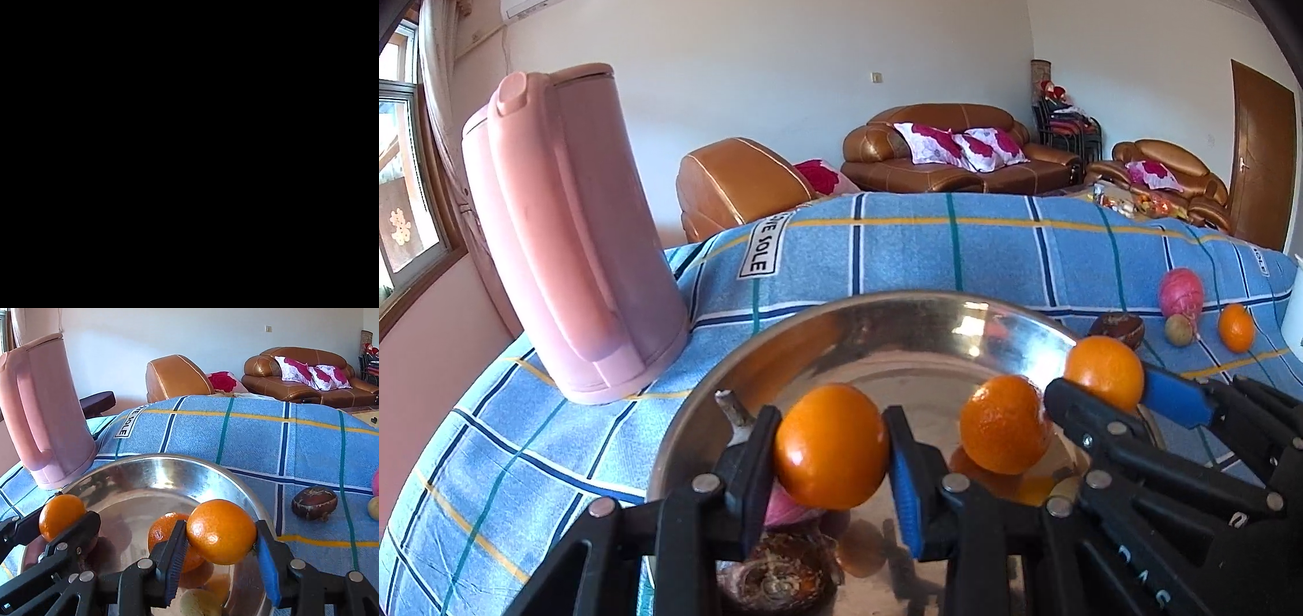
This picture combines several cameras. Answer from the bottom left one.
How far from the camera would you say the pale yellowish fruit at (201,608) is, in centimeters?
10.1

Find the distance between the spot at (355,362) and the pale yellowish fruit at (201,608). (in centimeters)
447.2

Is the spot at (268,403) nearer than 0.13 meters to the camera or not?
No.

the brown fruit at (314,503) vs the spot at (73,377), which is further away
spot at (73,377)

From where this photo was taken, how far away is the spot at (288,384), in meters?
1.744

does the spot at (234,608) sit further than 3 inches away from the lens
Yes.

